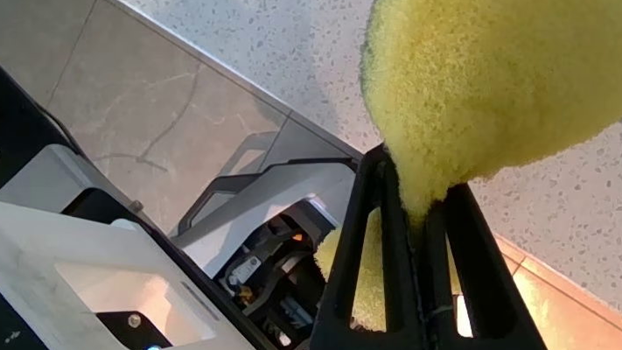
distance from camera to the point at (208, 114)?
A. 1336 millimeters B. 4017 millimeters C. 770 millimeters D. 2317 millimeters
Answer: A
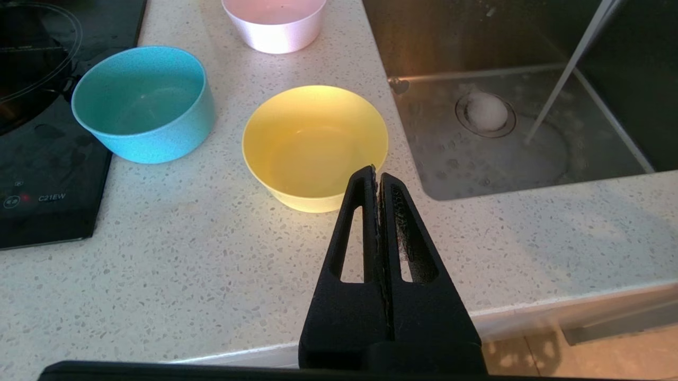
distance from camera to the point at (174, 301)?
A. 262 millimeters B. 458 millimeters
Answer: A
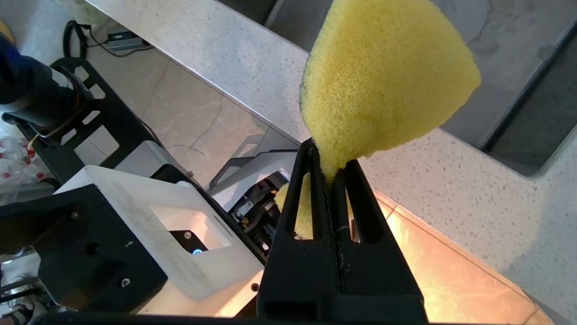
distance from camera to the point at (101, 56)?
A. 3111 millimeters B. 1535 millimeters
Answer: B
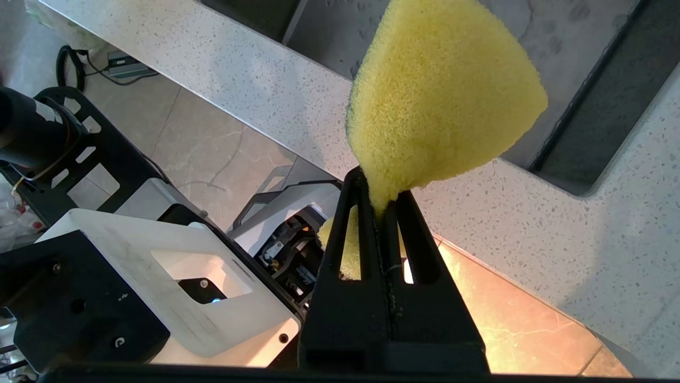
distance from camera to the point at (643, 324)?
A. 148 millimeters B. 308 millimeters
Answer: B
